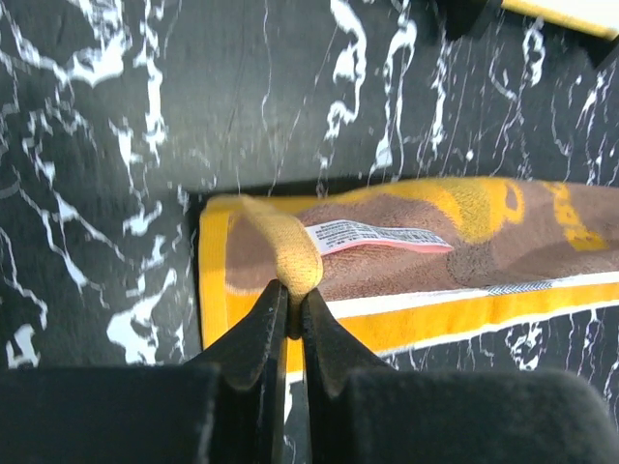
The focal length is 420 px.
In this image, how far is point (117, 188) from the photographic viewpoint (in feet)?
0.680

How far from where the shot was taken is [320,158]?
25.7 centimetres

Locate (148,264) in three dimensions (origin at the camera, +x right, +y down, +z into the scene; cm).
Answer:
(-8.6, 1.7, 22.1)

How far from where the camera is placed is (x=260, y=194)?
0.800ft

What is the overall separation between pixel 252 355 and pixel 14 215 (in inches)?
6.64

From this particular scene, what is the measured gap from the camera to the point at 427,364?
0.338 meters

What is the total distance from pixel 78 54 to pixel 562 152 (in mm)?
370

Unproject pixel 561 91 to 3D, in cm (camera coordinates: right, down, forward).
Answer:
(20.9, -11.7, 34.9)

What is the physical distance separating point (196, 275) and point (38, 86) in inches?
4.68

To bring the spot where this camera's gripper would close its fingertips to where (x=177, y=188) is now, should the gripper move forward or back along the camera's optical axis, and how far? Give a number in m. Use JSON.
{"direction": "forward", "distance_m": 0.072}

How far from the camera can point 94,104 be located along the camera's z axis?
196mm

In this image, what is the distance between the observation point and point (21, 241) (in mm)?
192

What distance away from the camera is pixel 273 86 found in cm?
23.5

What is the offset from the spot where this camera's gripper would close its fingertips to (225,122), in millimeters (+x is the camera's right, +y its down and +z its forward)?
(-40, -80, 77)

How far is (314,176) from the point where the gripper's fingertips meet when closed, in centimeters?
12.2

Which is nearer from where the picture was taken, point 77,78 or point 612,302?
point 77,78

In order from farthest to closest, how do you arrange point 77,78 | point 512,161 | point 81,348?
point 512,161 > point 81,348 > point 77,78

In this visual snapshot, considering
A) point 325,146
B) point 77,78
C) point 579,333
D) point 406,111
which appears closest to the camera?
point 77,78

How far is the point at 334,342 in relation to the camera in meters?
0.088

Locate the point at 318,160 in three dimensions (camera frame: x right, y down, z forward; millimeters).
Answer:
(6, -43, 257)

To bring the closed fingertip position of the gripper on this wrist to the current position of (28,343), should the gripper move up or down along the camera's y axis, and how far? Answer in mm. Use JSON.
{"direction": "down", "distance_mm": 35}

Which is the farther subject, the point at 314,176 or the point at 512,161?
the point at 512,161

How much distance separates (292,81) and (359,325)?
0.165 m

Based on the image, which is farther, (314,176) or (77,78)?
(314,176)

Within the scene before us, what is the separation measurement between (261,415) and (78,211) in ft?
0.574

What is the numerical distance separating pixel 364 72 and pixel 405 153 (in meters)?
0.062

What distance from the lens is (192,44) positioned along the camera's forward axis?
0.211 meters
